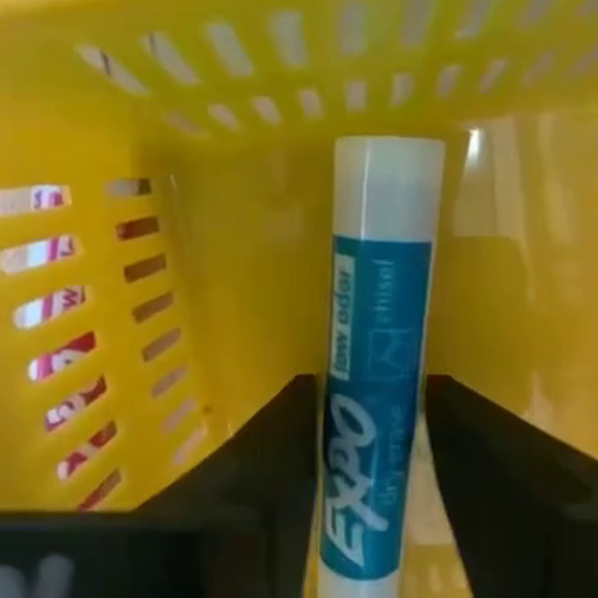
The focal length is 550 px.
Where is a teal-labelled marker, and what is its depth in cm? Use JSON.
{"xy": [372, 397], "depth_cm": 8.6}
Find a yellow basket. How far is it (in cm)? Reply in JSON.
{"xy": [200, 178], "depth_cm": 10.3}
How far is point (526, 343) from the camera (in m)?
0.106
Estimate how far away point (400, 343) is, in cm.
8.4
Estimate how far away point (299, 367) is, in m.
0.111
